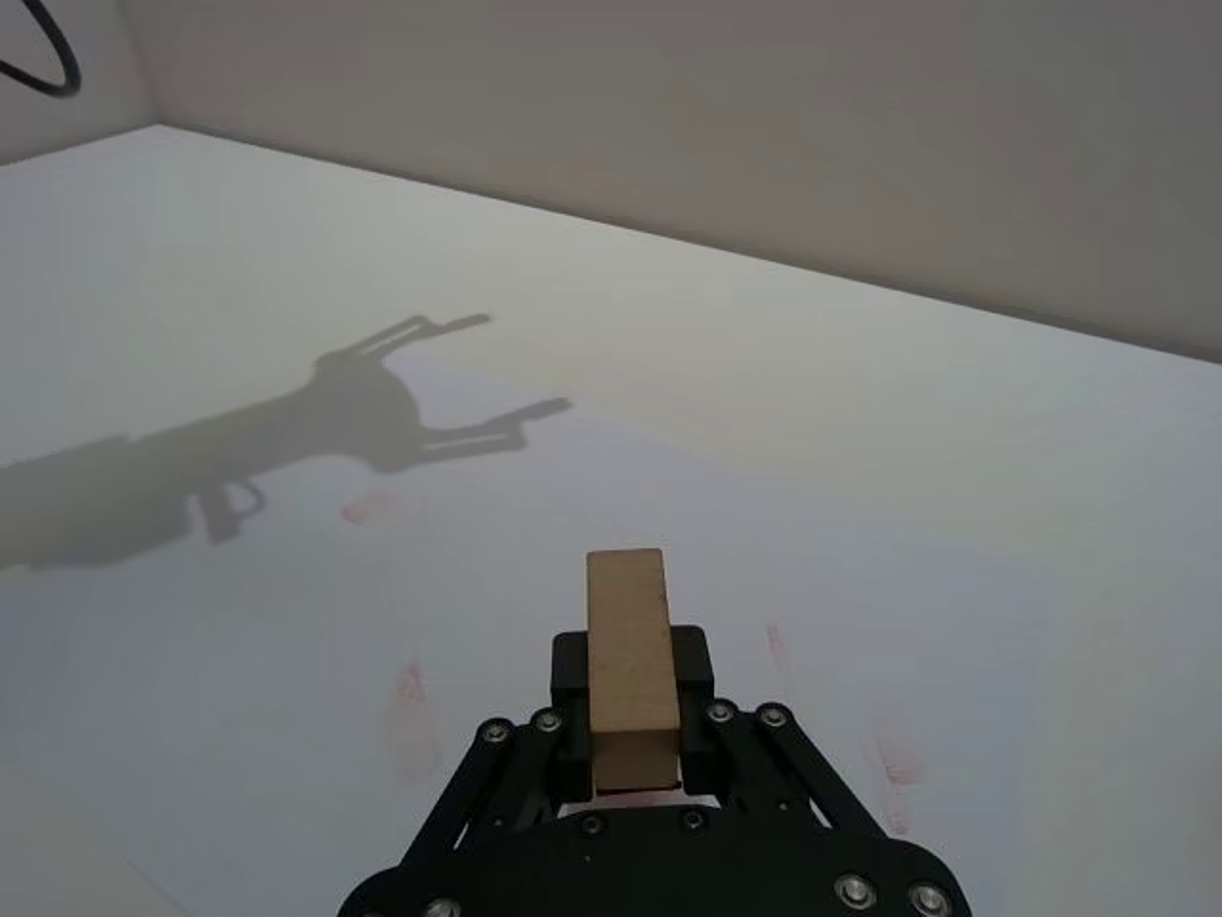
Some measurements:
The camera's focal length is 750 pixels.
1. Okay, and how long is the small tan wooden block stamp?
~51 mm
2. Is the small tan wooden block stamp more than 30 mm in width?
no
3. How far is the small tan wooden block stamp from where the picture was taken?
~160 mm
